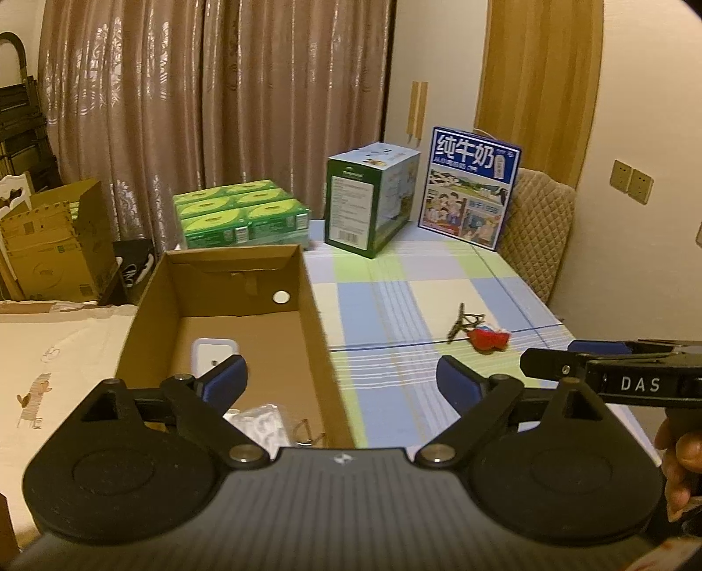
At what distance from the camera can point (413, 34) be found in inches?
40.78

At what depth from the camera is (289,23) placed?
1.16m

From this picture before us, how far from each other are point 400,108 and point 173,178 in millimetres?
1158

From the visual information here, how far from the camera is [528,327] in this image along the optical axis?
21.99 inches

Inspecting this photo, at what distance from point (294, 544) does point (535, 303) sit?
0.73 meters

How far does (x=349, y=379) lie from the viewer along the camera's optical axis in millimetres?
444

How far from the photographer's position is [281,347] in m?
0.48

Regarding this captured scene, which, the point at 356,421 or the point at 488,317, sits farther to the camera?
the point at 488,317

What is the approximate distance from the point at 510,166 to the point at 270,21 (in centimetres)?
129.0

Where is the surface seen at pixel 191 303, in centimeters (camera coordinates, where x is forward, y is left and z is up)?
(49.7, 24.8, -4.0)

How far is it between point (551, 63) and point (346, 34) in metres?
0.96

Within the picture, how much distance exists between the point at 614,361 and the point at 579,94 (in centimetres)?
111.1

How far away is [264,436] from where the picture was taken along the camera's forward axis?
28.3 centimetres

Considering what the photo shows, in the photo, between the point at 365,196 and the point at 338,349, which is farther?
the point at 365,196

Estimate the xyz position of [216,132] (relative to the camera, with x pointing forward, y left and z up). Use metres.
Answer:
(1.323, 0.581, 0.674)

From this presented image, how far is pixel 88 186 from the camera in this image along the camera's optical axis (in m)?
0.88

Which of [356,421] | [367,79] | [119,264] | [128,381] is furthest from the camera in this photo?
[367,79]

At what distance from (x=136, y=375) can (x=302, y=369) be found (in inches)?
9.04

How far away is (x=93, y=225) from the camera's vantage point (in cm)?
93.7

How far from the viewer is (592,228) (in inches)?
35.09

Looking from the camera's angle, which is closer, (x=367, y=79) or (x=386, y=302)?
(x=386, y=302)

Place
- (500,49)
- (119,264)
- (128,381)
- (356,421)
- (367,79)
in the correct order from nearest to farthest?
(128,381)
(356,421)
(500,49)
(119,264)
(367,79)

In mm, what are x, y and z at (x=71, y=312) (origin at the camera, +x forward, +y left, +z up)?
(835, 935, -115)
